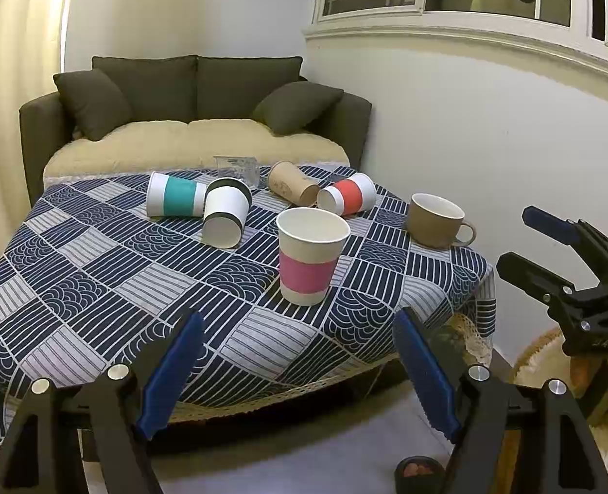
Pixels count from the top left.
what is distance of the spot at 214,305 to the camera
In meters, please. roughly 0.311 m
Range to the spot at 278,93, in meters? roughly 1.204 m
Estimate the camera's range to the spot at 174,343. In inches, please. roughly 3.7 in
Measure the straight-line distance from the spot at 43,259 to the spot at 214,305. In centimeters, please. roughly 27.8 cm
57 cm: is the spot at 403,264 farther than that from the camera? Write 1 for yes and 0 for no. 0
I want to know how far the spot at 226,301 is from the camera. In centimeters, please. roughly 32.0 cm
